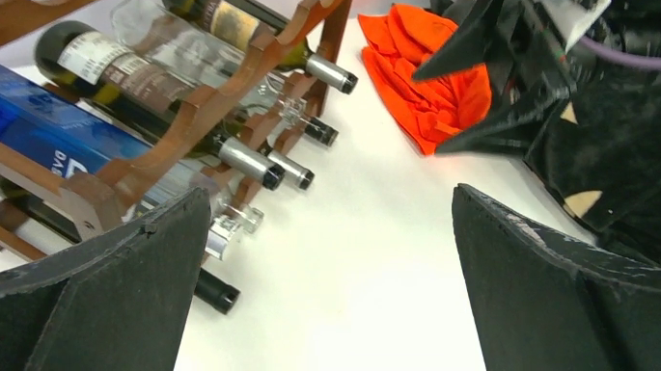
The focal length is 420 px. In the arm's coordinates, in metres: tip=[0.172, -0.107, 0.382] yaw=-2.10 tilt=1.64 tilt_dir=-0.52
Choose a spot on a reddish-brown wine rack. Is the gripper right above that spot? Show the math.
Reddish-brown wine rack: pixel (25, 5)
Where the gripper would land: below the picture
Gap right in the picture: about -0.257 m
Gap up in the picture: about 0.257 m
Picture right, in the arm's axes = (cos(yaw), sin(yaw)) = (cos(-2.10), sin(-2.10)) = (-0.505, -0.863)
Picture up, in the arm's axes = (-sin(yaw), cos(yaw)) = (0.863, -0.505)
Move = gap right * picture right + gap up * picture up = -0.257 * (-0.505, -0.863) + 0.257 * (0.863, -0.505) = (0.352, 0.092) m
Target = tip + move = (0.172, -0.107) + (0.352, 0.092) = (0.524, -0.015) m
Distance to move = sqrt(0.352^2 + 0.092^2) = 0.364 m
Lined up (within 0.02 m)? 0.364 >= 0.02, so no
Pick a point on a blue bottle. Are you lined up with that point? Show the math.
Blue bottle: pixel (25, 117)
Where the gripper would land: below the picture
Gap right in the picture: about -0.231 m
Gap up in the picture: about 0.167 m
Picture right, in the arm's axes = (cos(yaw), sin(yaw)) = (cos(-2.10), sin(-2.10)) = (-0.505, -0.863)
Picture up, in the arm's axes = (-sin(yaw), cos(yaw)) = (0.863, -0.505)
Move = gap right * picture right + gap up * picture up = -0.231 * (-0.505, -0.863) + 0.167 * (0.863, -0.505) = (0.261, 0.115) m
Target = tip + move = (0.172, -0.107) + (0.261, 0.115) = (0.433, 0.008) m
Distance to move = sqrt(0.261^2 + 0.115^2) = 0.285 m
Lined up (within 0.02 m)? 0.285 >= 0.02, so no
